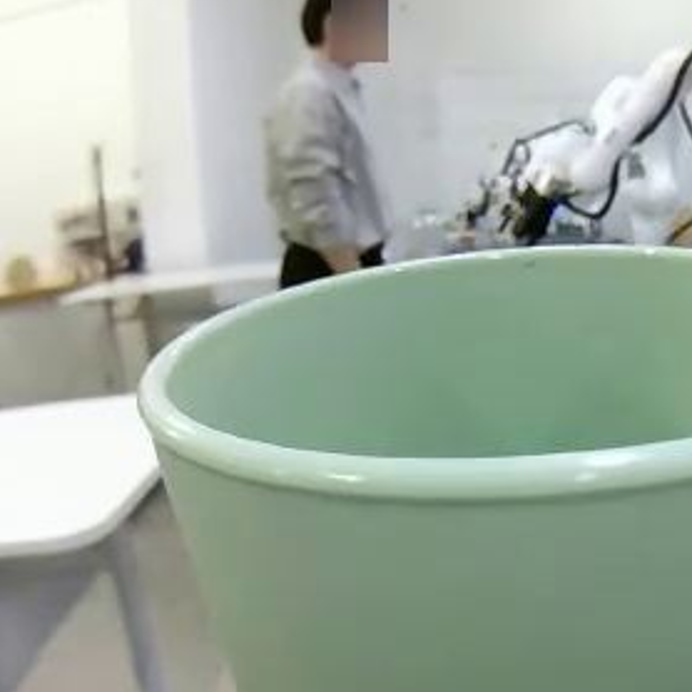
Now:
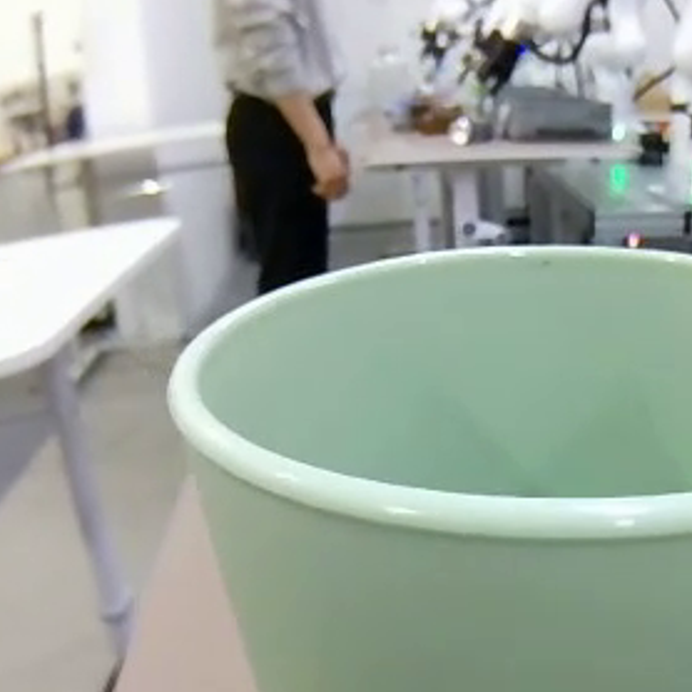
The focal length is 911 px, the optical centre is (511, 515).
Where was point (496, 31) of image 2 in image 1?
[531, 186]
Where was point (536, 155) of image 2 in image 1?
hidden
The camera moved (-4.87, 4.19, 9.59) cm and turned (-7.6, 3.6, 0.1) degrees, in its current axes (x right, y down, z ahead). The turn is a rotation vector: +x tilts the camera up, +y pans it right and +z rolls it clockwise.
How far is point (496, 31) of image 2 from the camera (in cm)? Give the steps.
In image 1: (531, 186)
Lens distortion: too large to triangulate
Estimated depth ≈ 188.4 cm
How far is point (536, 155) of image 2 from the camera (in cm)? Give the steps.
In image 1: hidden, so can't triangulate
Estimated depth ≈ 170.1 cm
